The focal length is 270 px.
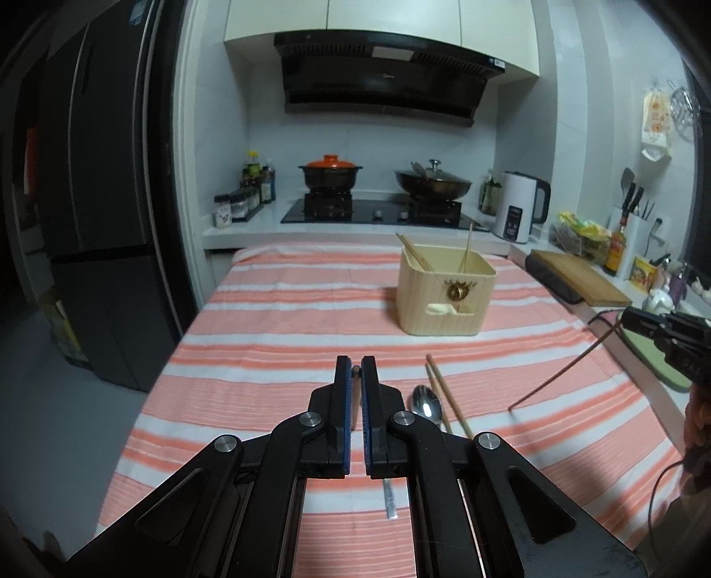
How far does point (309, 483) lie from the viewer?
0.785 feet

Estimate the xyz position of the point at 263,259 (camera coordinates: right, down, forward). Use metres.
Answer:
(-0.248, -0.096, 0.728)

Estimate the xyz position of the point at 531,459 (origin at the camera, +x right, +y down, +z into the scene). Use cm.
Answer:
(22.6, 20.9, 24.5)

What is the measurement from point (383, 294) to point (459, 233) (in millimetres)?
448

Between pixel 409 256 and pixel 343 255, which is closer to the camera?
pixel 409 256

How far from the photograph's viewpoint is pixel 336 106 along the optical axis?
107.4 centimetres

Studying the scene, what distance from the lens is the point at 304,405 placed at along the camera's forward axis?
334 millimetres

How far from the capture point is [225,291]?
1.908ft

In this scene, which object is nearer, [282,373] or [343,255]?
[282,373]

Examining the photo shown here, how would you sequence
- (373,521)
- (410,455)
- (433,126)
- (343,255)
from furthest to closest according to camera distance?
1. (433,126)
2. (343,255)
3. (373,521)
4. (410,455)

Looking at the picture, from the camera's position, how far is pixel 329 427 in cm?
7.6

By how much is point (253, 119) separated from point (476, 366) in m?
1.36

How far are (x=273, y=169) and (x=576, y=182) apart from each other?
1.37 meters

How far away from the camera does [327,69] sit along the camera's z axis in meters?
0.84

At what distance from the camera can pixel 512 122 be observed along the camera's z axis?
3.199ft

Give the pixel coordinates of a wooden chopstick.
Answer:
[356,370]

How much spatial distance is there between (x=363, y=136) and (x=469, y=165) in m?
0.57

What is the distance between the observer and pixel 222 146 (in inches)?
33.01
